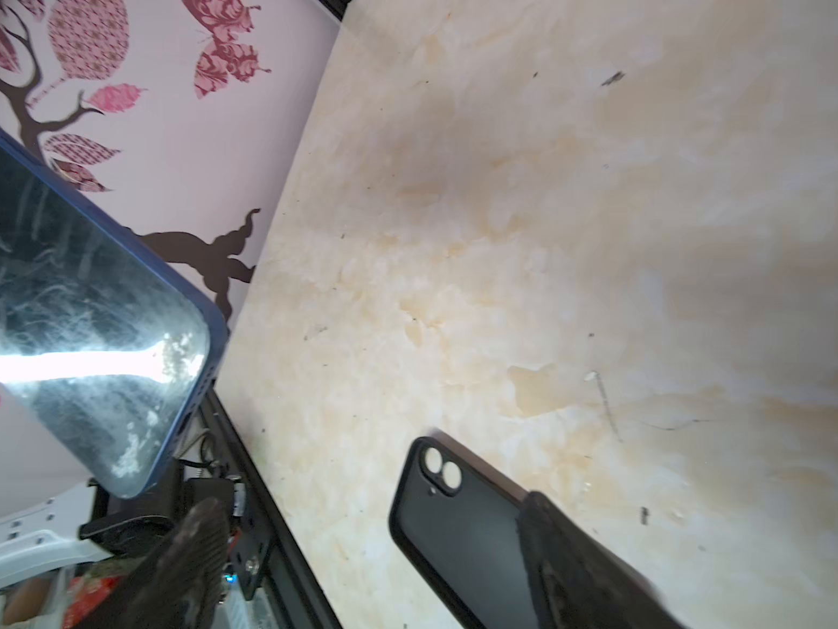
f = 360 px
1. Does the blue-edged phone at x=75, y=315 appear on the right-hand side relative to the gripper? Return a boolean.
false
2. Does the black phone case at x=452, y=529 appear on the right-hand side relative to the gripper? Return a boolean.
true
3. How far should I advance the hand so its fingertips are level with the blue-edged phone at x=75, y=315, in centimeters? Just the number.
4.0
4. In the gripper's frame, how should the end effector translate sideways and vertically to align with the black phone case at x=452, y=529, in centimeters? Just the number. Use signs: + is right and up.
[5.5, -13.6]
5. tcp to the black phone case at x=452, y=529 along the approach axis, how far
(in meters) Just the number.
0.086
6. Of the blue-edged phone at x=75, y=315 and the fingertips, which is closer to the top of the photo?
the blue-edged phone at x=75, y=315
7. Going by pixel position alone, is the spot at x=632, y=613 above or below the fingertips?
below
